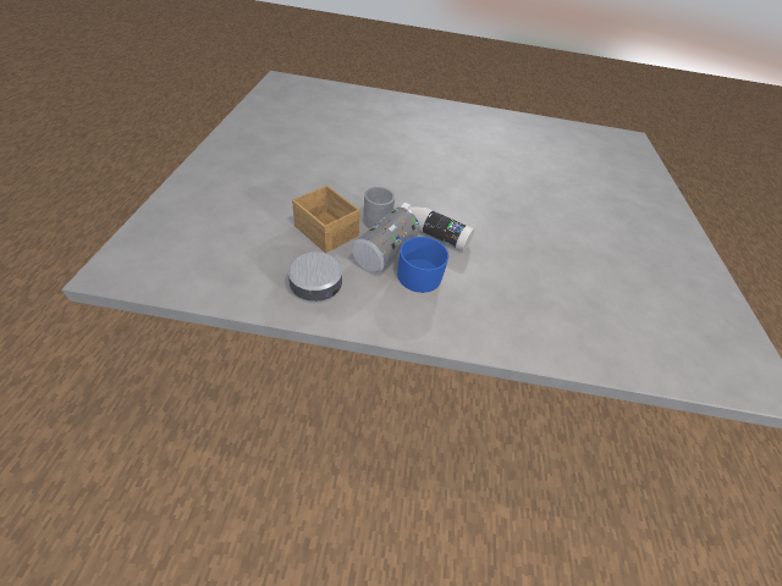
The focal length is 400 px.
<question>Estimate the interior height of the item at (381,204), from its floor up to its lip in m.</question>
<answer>0.057</answer>
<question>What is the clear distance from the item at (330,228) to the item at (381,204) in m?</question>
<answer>0.028</answer>
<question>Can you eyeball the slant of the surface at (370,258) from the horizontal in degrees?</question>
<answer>90</answer>
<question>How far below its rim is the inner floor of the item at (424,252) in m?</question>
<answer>0.050</answer>
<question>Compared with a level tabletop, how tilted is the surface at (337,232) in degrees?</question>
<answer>90</answer>
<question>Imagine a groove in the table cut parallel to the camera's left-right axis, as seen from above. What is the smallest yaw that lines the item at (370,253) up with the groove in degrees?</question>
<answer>56</answer>
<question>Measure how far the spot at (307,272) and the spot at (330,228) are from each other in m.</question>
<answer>0.097</answer>
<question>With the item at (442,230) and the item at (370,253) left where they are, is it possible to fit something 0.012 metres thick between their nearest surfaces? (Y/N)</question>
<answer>Y.</answer>
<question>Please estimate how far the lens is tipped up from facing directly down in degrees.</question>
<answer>42</answer>
